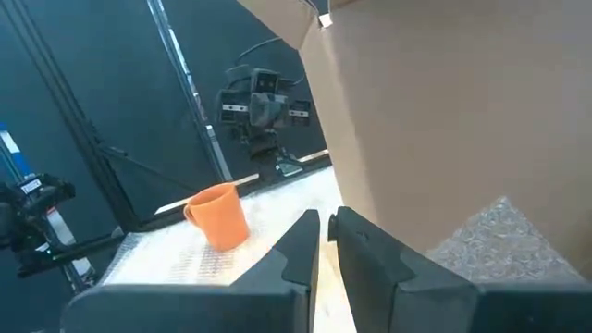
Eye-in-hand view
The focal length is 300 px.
Input: How much is the distance from the point at (x=489, y=66) to the point at (x=178, y=18), in inches? Return JSON.
Output: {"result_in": 33.5}
Input: Need depth of the point at (x=291, y=166) from the camera. In inches, please. Return JSON.
Output: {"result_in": 30.3}
Input: Calculate the distance from the point at (x=397, y=301) to the point at (x=60, y=205). In inches, please. Return JSON.
Output: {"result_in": 41.1}
Input: What's the camera's distance to the point at (x=178, y=18), in inches? Return JSON.
Output: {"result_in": 31.7}
Input: How far apart are the point at (x=291, y=166) and the point at (x=166, y=72) in real space, point to point, in inches? Return JSON.
Output: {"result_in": 17.5}
Input: From the camera, how far is the point at (x=60, y=205), in inches? Return JSON.
Output: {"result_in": 33.0}
Input: The point at (x=166, y=72): more than 43in from the lens or not? Return JSON.
Output: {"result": false}
